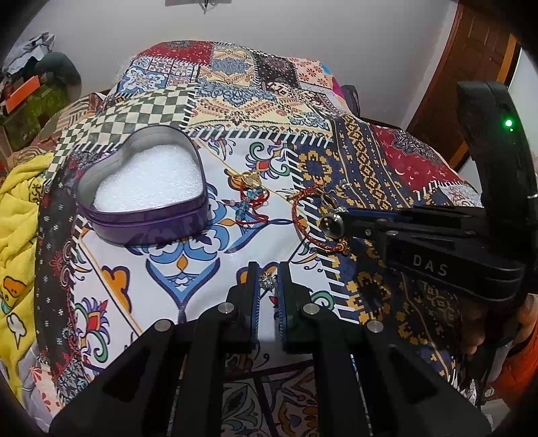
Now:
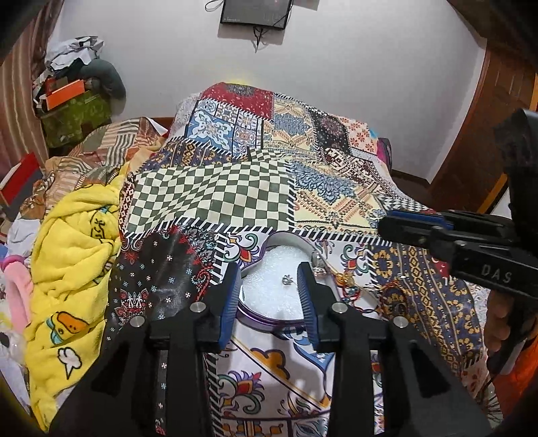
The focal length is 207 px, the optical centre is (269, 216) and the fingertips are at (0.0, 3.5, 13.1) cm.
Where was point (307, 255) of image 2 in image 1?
[187, 152]
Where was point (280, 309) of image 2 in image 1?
[125, 208]
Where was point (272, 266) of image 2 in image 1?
[136, 167]
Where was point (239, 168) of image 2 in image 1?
[143, 95]
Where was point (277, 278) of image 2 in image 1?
[135, 176]
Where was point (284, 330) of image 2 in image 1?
[141, 243]
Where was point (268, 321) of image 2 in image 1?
[104, 220]
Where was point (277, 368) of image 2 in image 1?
[121, 294]
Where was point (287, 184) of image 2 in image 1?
[187, 95]
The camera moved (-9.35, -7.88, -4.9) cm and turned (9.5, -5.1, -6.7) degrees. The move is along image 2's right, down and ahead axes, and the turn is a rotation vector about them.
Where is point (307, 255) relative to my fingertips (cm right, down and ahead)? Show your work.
Match in image 1: (187, 152)
Lens distortion: too large to triangulate
Depth ~ 21.1 cm
Right of the camera = (x - centre x) * depth / focal length = (307 - 269) * 21.1 / 207 = 3.9 cm
Down from the camera = (y - centre y) * depth / focal length = (255 - 216) * 21.1 / 207 = 4.0 cm
From the fingertips = (right, down, depth) - fingertips = (3.9, 4.0, 21.1) - (0.0, 3.5, 13.1) = (3.9, 0.5, 8.0) cm
Between the fingers? no
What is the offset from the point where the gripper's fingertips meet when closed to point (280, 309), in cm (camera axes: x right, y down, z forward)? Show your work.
Match in image 1: (125, 208)
Lens distortion: too large to triangulate
Depth ~ 16.9 cm
Right of the camera ~ 0.9 cm
Down from the camera ~ 8.2 cm
From the fingertips = (right, down, depth) - fingertips = (0.9, 8.2, 16.9) - (0.0, 3.5, 13.1) = (0.9, 4.7, 3.8) cm
Between the fingers? no
